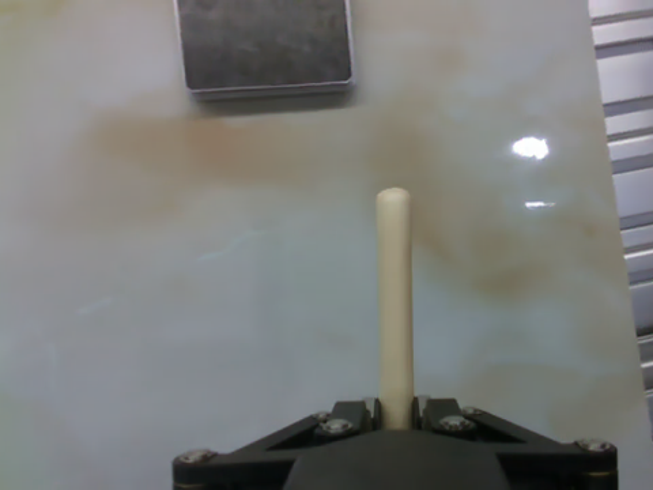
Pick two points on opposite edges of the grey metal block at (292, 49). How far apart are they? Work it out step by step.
Physical size ≈ 10.1 cm
Endpoints: (182, 49), (353, 49)
Size in pixels = 353 − 182 = 171 px
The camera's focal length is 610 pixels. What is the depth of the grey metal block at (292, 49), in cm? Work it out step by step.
Depth = focal length × physical size ÷ size in pixels = 610 × 10.1 ÷ 171 = 36.0 cm
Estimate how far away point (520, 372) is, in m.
0.425
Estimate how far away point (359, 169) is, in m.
0.401
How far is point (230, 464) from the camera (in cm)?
11.4
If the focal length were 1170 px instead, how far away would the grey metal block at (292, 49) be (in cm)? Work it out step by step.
Depth = focal length × physical size ÷ size in pixels = 1170 × 10.1 ÷ 171 = 69.1 cm
